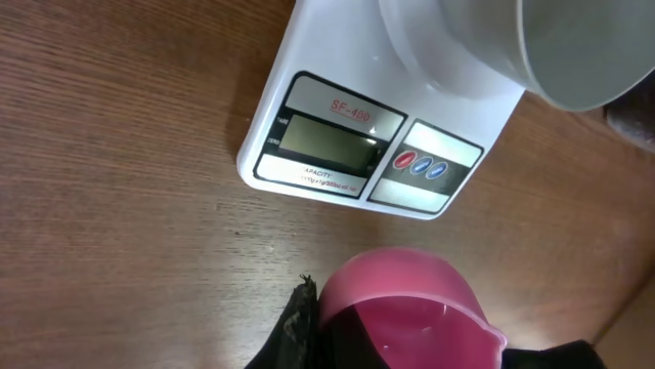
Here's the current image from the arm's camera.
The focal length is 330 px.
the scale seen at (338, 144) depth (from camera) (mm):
170
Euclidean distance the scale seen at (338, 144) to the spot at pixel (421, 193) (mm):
78
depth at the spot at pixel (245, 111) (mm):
161
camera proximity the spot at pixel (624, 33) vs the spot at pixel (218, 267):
spot at pixel (624, 33)
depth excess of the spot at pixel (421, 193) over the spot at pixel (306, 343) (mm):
155
